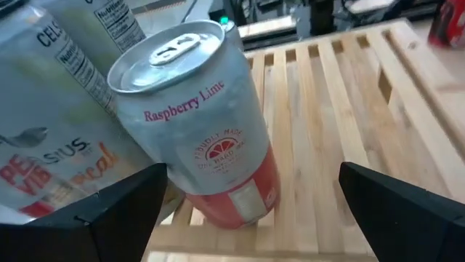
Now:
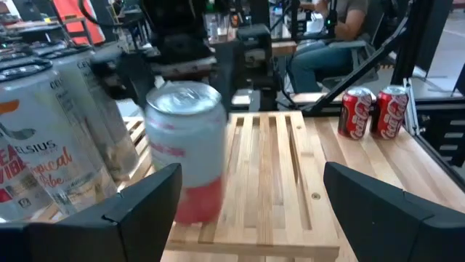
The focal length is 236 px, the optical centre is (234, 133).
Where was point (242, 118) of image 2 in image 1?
[314, 46]
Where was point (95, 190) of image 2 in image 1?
hidden
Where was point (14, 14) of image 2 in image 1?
out of view
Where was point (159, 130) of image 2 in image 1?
moved
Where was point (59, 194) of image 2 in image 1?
hidden
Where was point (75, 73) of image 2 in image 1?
[80, 13]
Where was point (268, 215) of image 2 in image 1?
hidden
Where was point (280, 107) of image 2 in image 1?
[338, 23]
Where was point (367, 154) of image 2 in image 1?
out of view
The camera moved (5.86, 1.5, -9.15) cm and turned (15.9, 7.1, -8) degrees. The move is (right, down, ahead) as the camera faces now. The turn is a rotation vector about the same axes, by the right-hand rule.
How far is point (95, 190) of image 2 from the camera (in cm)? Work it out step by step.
In image 1: hidden, so can't triangulate
Depth by eye ≈ 23.3 cm
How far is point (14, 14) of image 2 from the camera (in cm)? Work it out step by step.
In image 1: out of view, so can't triangulate
Depth by eye ≈ 323.4 cm
